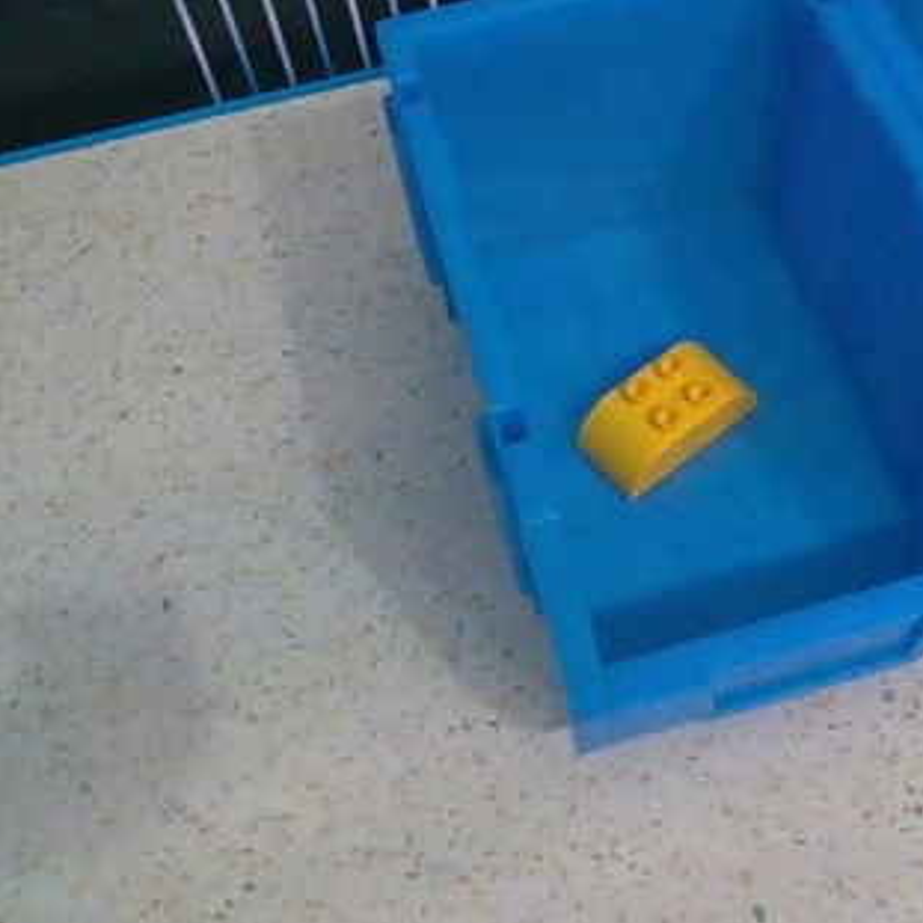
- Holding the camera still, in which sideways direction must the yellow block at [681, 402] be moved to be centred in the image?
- Left
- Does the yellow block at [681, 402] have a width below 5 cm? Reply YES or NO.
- YES
